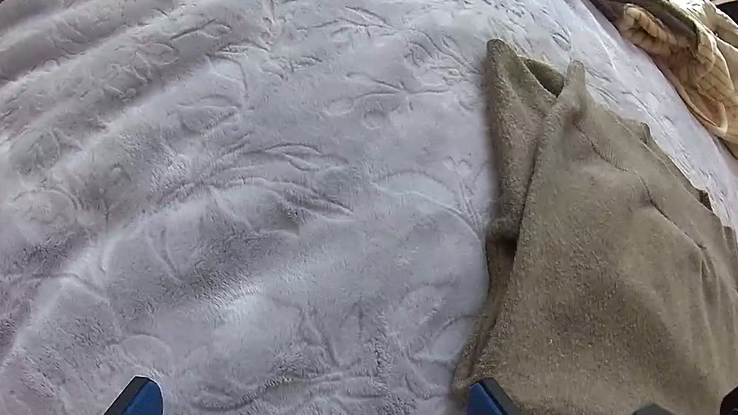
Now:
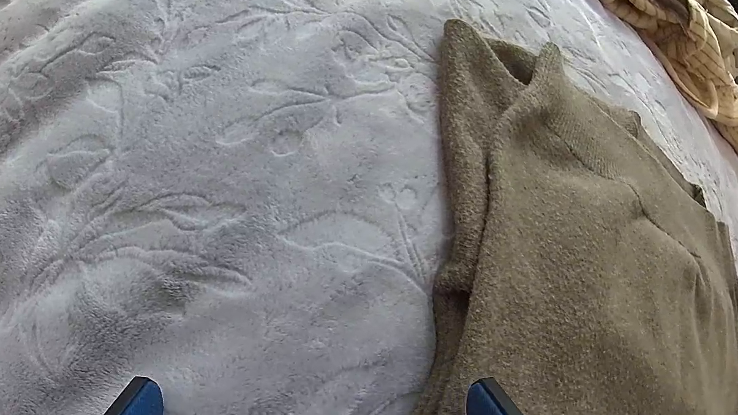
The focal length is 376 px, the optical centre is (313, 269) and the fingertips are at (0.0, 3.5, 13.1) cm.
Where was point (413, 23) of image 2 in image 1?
[462, 42]
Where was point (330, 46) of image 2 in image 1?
[402, 54]
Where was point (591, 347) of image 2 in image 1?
[612, 293]
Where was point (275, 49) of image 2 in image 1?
[361, 51]
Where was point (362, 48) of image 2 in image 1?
[425, 58]
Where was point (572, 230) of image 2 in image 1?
[593, 202]
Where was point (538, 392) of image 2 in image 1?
[570, 321]
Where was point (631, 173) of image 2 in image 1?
[641, 169]
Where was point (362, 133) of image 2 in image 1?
[429, 119]
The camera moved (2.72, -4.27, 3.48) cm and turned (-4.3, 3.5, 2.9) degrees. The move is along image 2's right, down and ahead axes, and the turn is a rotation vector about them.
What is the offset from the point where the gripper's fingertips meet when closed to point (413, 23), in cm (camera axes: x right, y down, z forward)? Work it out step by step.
In image 1: (462, 42)
Lens distortion: too large to triangulate
Estimated depth ≈ 17.8 cm
Right of the camera ≈ 5.8 cm
Down from the camera ≈ -14.2 cm
From the fingertips = (right, down, depth) - fingertips = (5.8, -14.2, 17.8) - (0.0, 3.5, 13.1) = (5.8, -17.7, 4.7) cm
Would the fingertips close on that exact spot? no
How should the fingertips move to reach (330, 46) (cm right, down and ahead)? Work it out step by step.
In image 1: (402, 54)
Lens distortion: too large to triangulate
Estimated depth ≈ 15.8 cm
Right of the camera ≈ 0.8 cm
Down from the camera ≈ -10.7 cm
From the fingertips = (right, down, depth) - fingertips = (0.8, -10.7, 15.8) - (0.0, 3.5, 13.1) = (0.8, -14.2, 2.7) cm
Would the fingertips close on that exact spot? no
